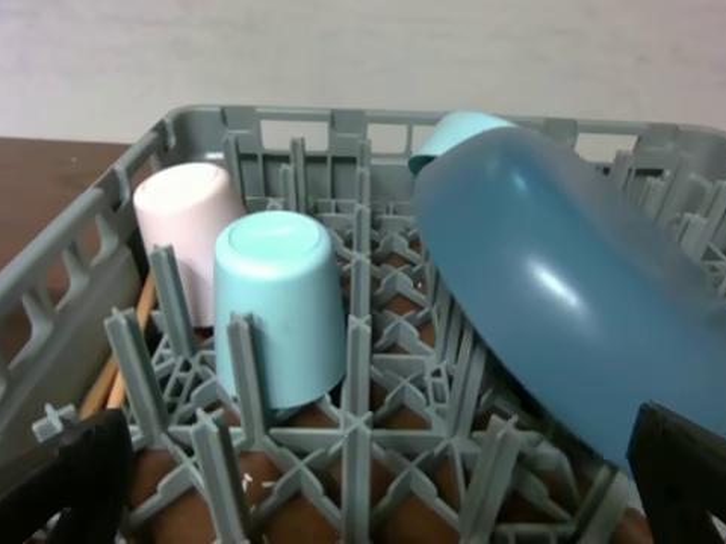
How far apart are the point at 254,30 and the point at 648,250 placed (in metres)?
0.469

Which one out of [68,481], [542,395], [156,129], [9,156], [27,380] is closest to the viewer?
[68,481]

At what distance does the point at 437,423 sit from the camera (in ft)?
0.864

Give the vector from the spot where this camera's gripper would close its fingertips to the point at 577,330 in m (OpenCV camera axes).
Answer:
(0.071, -0.014, 0.072)

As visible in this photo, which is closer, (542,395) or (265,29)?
(542,395)

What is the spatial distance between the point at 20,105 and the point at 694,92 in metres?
0.784

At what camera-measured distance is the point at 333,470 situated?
9.68 inches

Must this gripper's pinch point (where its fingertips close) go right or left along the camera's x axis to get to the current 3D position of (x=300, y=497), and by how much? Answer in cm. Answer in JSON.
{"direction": "left", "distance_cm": 3.3}

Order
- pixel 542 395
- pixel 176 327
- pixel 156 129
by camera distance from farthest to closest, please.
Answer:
1. pixel 156 129
2. pixel 176 327
3. pixel 542 395

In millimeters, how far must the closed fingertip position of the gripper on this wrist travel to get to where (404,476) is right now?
150

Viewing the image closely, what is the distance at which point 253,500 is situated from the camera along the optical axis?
0.770 feet

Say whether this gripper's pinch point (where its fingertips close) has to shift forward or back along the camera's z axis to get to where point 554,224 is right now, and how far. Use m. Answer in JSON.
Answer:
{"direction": "forward", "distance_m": 0.084}

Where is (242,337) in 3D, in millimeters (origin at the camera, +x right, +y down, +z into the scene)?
(-53, 29, 221)

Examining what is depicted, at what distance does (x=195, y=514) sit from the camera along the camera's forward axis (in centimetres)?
23.2

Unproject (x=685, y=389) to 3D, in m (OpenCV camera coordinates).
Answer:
(0.113, 0.041, 0.166)

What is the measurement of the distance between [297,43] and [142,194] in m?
0.323

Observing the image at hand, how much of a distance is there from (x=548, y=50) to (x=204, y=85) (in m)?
0.384

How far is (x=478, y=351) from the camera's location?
0.227 m

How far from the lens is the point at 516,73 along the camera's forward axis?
0.536 m

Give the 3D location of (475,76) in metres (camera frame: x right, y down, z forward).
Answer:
(0.126, -0.219, 0.540)

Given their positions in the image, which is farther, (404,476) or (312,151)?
(312,151)

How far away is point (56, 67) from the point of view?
56.1 centimetres

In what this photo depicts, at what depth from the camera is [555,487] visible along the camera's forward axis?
24.1 centimetres

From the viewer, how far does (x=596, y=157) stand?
57.5 centimetres

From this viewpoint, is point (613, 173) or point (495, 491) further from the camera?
point (613, 173)

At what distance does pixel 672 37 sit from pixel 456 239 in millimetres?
495
